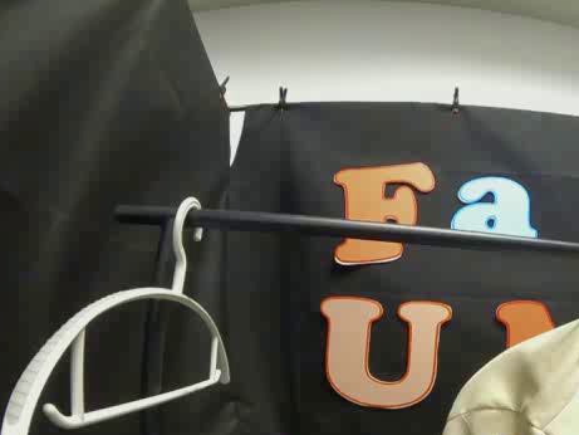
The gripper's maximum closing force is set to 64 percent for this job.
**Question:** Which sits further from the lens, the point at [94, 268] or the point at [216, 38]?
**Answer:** the point at [216, 38]

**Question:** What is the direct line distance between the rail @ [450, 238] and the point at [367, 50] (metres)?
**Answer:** around 1.875 m

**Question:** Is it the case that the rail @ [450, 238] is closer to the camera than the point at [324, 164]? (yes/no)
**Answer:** yes

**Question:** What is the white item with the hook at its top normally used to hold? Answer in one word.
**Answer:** Clothes

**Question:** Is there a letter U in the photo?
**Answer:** Yes, there is a letter U on the dark backdrop.

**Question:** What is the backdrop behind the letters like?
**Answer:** It is a dark, black sheet of fabric or similar material.

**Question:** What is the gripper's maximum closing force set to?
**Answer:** 64 percent

